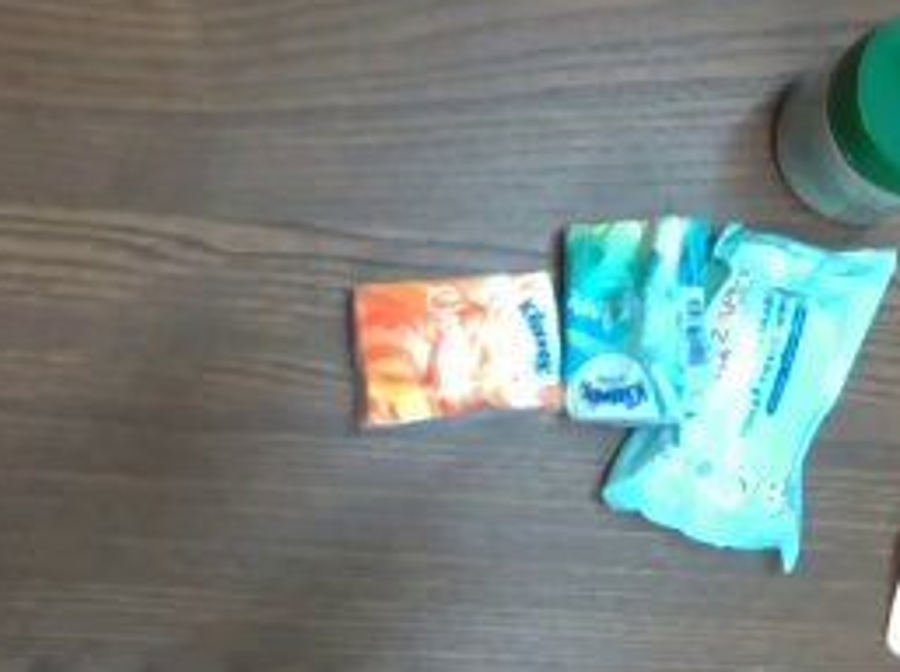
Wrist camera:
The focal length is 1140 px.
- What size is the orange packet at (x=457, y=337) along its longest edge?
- It's 72 millimeters long.
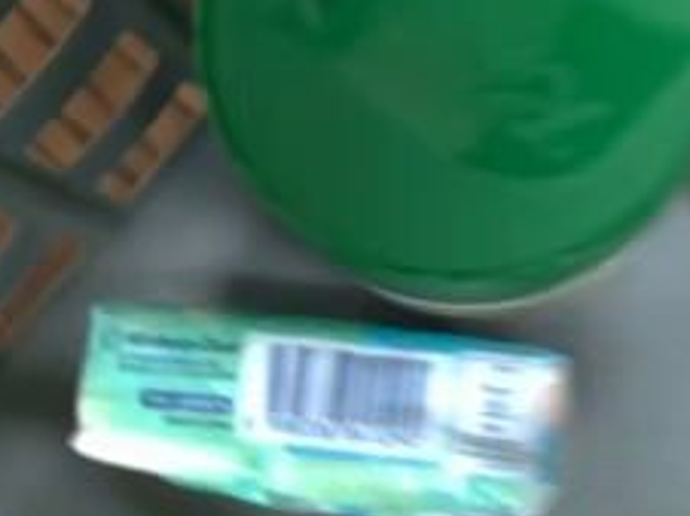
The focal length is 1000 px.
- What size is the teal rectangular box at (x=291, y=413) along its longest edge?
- It's 77 millimeters long.
